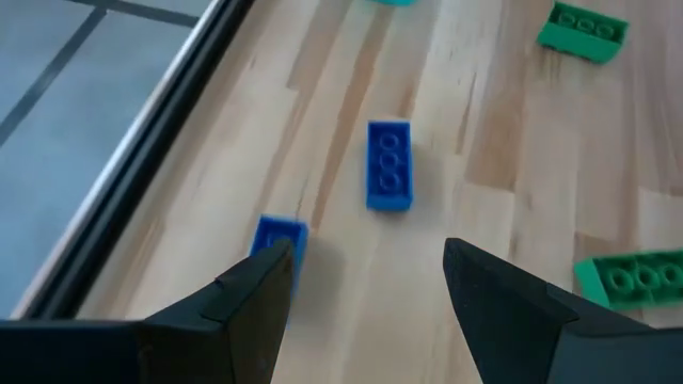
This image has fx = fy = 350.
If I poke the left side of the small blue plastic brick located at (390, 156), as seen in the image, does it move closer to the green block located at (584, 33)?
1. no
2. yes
2
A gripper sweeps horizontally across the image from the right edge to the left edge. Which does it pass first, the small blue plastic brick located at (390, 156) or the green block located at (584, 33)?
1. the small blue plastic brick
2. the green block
2
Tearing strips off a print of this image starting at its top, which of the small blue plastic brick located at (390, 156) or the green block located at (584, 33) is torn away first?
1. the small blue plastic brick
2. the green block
2
